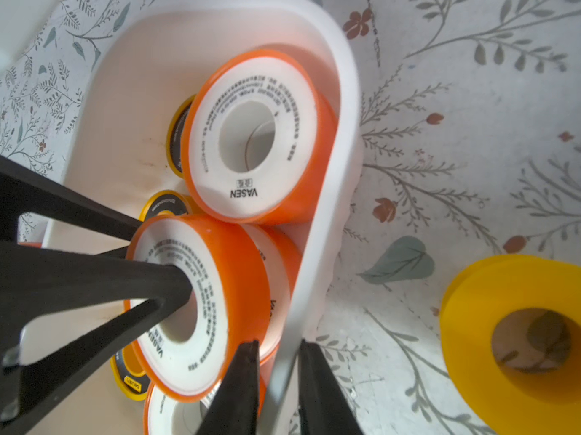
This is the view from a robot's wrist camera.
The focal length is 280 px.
The spot at (416, 273) — depth? I'd say 138 millimeters.
At what distance from the camera does the spot at (577, 52) appear? Approximately 118 millimeters.
how much further is the spot at (155, 73) than the spot at (561, 107) from the cam About 44 millimeters.
I want to know how far the spot at (329, 306) is from the camera. It's roughly 154 millimeters from the lens.
The spot at (115, 99) — depth? It's 161 millimeters away.
Along the viewing direction, how far away is the spot at (561, 389)? I'd estimate 103 millimeters.
For the log: distance between the spot at (561, 107) and the spot at (561, 389)? About 99 millimeters apart.
